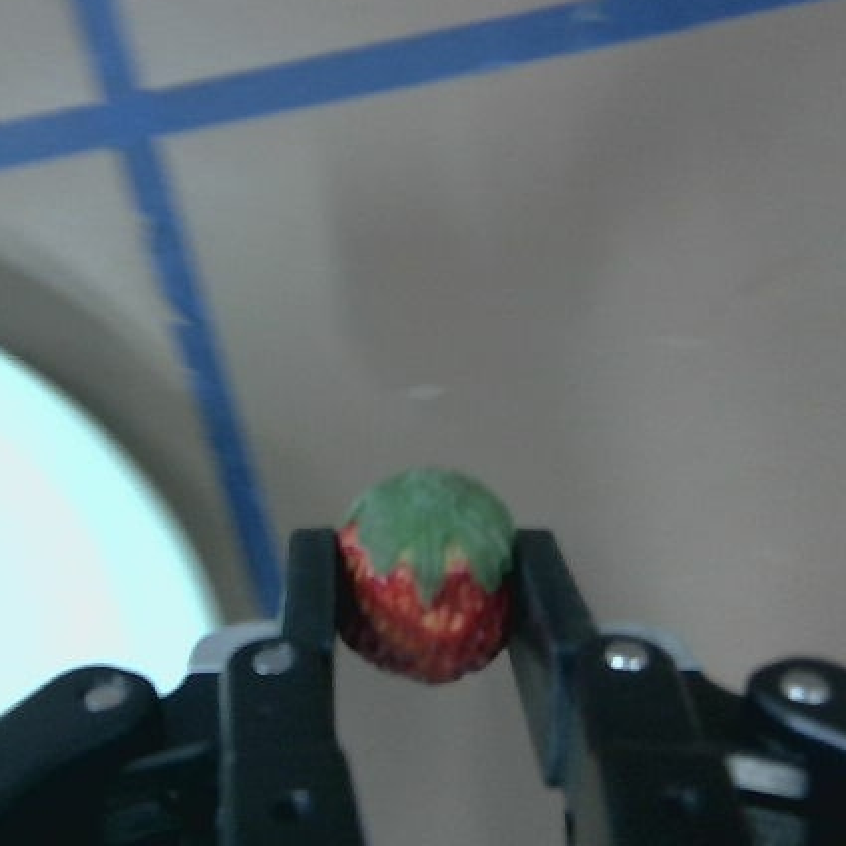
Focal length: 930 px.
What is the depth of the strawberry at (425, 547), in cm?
14.8
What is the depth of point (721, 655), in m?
0.256
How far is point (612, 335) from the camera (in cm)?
22.2
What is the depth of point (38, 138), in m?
0.210
